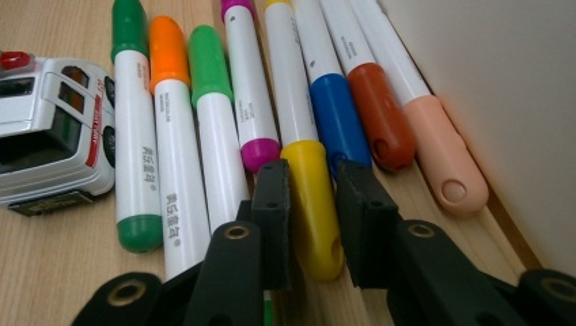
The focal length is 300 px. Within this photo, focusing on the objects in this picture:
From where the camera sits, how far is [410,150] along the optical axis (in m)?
0.11

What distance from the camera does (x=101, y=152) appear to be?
0.10 metres

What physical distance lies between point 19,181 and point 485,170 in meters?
0.16

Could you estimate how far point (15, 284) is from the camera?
100 mm

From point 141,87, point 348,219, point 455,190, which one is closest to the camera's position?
point 348,219

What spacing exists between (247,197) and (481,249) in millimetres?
86

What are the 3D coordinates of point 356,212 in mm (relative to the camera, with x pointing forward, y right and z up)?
(71, 17, -12)

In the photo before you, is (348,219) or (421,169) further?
(421,169)

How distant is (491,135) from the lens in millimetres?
98

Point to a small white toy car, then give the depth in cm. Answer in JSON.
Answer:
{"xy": [52, 139], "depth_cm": 9.0}

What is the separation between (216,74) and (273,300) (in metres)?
0.09

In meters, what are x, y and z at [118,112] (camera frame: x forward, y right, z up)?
(0.118, -0.068, 0.020)

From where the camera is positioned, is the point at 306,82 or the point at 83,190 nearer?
the point at 83,190

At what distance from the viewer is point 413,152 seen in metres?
0.11

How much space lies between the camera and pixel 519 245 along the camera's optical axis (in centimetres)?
10.4

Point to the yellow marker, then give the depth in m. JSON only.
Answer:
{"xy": [307, 177], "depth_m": 0.086}

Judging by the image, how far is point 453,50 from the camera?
106 millimetres

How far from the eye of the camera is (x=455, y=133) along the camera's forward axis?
0.11 m

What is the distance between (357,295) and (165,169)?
7.9 centimetres
